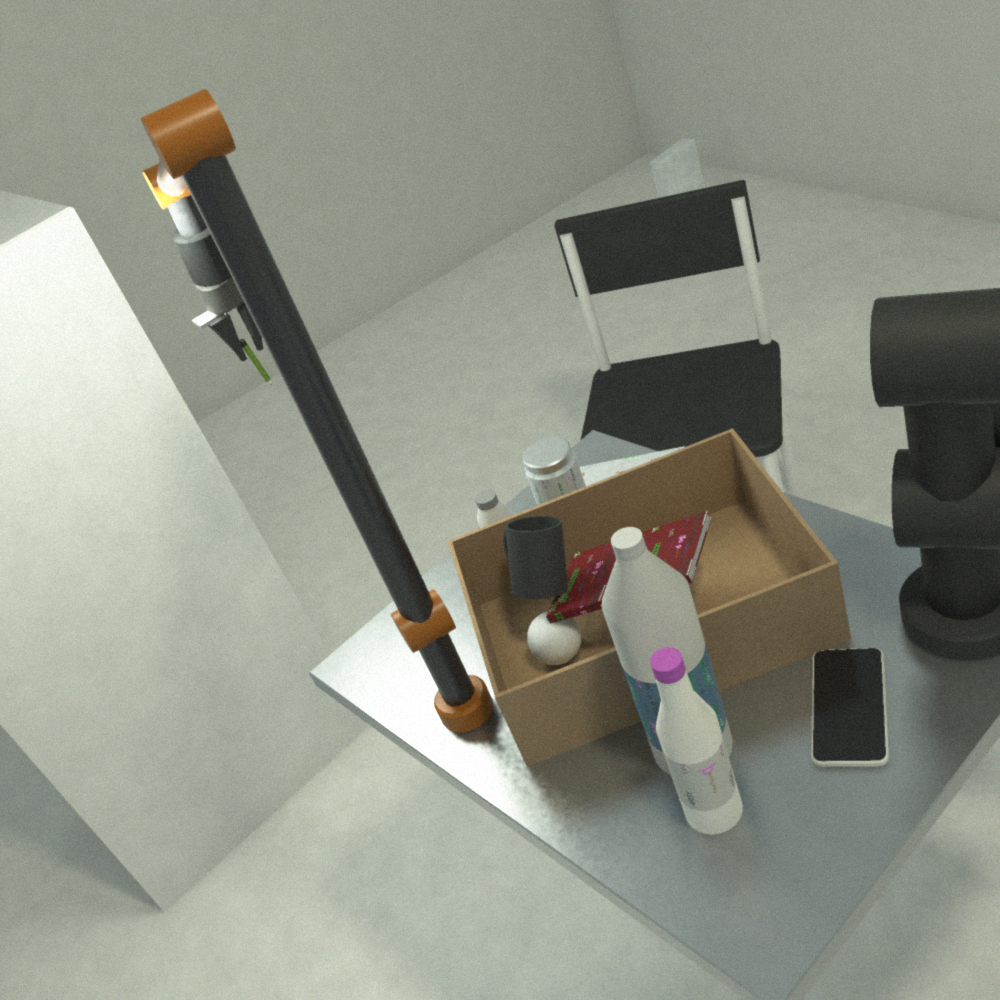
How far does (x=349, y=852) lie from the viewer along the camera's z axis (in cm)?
237.2

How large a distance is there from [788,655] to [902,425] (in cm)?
182.3

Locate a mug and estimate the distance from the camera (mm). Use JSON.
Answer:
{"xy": [536, 557], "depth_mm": 1328}

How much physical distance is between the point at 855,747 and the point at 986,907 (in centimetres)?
94.8

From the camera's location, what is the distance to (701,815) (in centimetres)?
111.7

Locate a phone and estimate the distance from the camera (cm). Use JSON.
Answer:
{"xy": [849, 708], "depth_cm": 119.1}

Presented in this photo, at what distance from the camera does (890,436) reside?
113.43 inches

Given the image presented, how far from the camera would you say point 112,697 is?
2.170 meters

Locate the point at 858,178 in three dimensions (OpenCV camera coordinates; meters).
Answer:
(1.258, -1.128, 3.901)

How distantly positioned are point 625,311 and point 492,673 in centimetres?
274.7

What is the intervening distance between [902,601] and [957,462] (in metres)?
0.236

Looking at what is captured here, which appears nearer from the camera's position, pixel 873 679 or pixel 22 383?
pixel 873 679

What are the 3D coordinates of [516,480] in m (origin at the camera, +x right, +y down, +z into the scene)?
(0.048, -0.057, 3.241)

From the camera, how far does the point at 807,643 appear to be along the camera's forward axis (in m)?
1.264

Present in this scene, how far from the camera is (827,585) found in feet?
4.004

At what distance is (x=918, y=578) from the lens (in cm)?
126.7

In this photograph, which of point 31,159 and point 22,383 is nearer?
point 22,383

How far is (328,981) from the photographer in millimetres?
2145

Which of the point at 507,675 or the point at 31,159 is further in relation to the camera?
the point at 31,159
